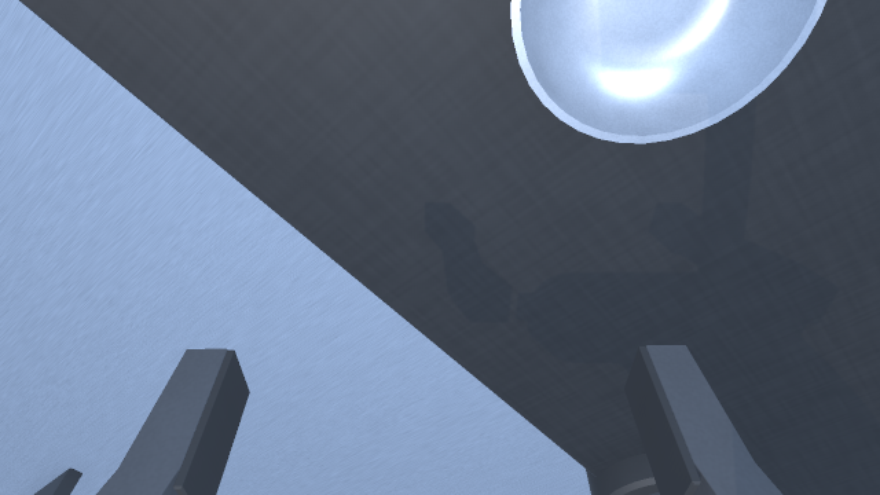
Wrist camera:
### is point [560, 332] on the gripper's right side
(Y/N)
Y

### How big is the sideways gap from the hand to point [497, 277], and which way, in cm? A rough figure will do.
Right: 3 cm

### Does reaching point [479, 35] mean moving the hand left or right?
Right

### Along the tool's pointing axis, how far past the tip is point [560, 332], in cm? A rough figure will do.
Roughly 12 cm

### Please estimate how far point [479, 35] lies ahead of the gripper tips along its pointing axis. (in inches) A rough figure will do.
Roughly 5 in

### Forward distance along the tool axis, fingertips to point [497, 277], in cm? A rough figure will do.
Roughly 13 cm

